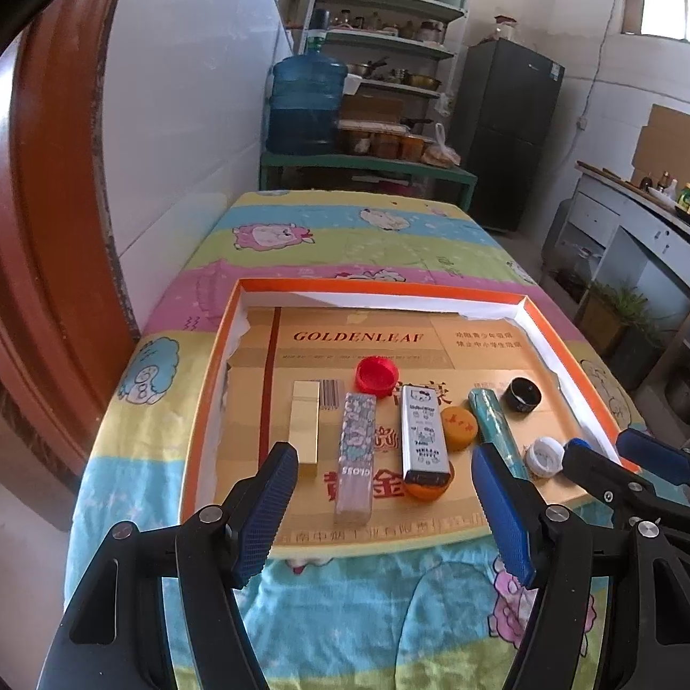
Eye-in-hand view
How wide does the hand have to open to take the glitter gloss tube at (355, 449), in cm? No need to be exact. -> 2 cm
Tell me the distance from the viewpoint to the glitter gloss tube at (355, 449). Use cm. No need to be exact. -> 18 cm
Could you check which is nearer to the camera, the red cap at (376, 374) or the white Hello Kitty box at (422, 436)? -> The white Hello Kitty box
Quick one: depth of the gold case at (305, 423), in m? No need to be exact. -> 0.19 m
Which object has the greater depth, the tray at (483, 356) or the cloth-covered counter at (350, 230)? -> The cloth-covered counter
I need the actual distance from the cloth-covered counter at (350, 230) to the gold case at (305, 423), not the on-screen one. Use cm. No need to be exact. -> 37 cm
